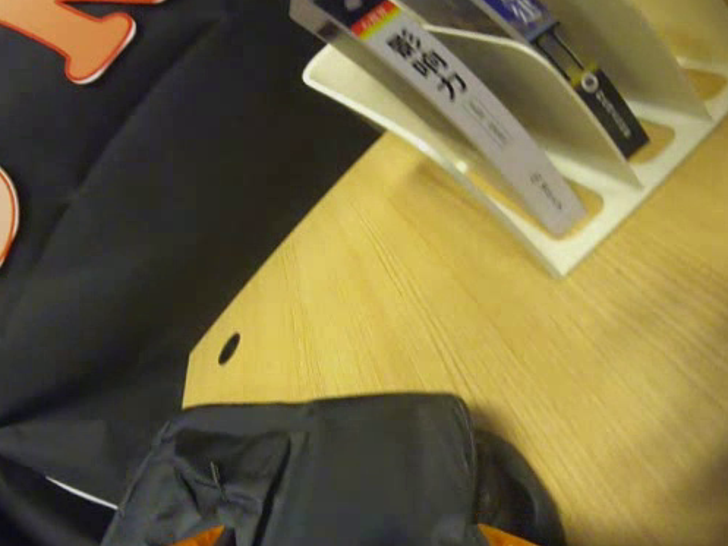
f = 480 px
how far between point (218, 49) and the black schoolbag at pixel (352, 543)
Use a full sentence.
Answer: The direct distance between point (218, 49) and the black schoolbag at pixel (352, 543) works out to 630 mm.
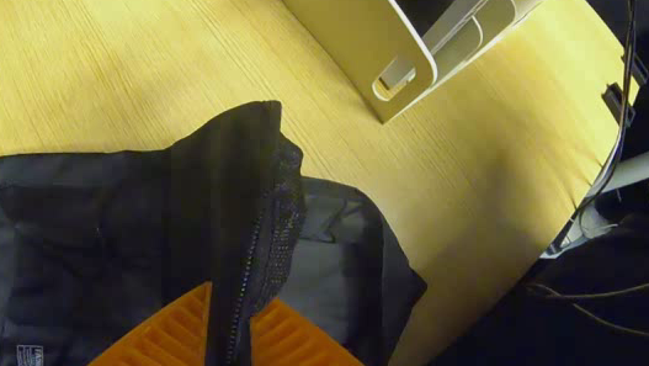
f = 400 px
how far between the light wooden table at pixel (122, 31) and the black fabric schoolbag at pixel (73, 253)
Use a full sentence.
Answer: The direct distance between the light wooden table at pixel (122, 31) and the black fabric schoolbag at pixel (73, 253) works out to 301 mm.
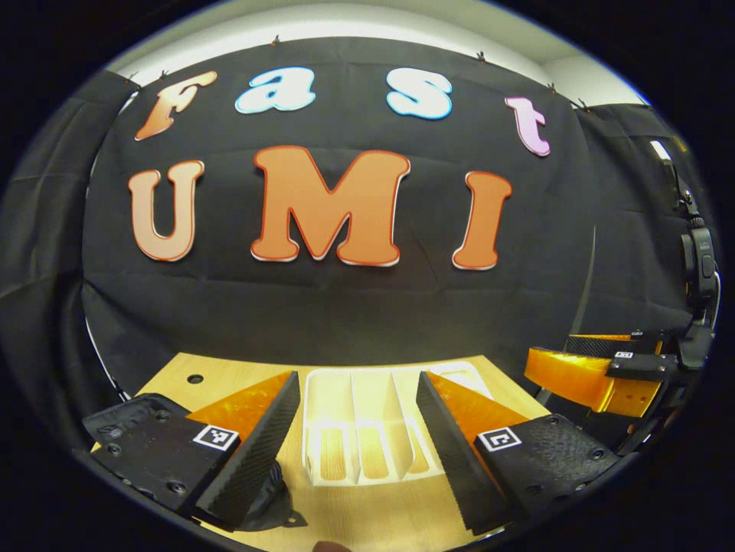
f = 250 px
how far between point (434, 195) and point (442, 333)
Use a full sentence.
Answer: The direct distance between point (434, 195) and point (442, 333) works out to 452 mm.
